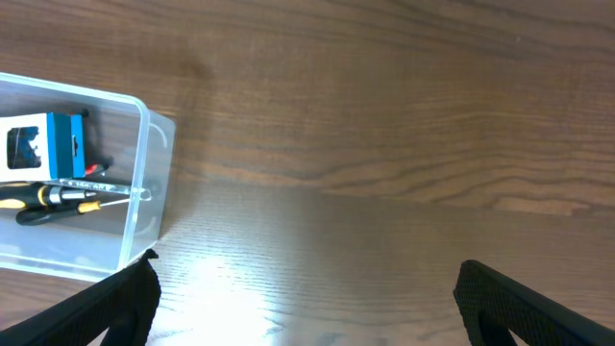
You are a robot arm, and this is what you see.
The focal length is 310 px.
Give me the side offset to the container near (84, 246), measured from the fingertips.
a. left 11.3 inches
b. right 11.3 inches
a
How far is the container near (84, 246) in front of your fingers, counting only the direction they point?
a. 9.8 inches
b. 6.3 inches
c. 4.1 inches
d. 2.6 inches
a
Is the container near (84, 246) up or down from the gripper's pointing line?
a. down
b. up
a
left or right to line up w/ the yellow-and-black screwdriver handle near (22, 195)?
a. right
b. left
b
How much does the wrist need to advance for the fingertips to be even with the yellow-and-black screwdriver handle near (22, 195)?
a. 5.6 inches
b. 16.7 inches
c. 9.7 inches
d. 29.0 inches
c
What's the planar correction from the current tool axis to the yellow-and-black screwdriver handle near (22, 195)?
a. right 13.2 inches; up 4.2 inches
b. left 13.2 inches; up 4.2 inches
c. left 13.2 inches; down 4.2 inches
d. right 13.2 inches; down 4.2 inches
c
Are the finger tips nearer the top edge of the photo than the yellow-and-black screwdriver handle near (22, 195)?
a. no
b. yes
a
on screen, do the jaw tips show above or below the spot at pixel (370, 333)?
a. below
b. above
b
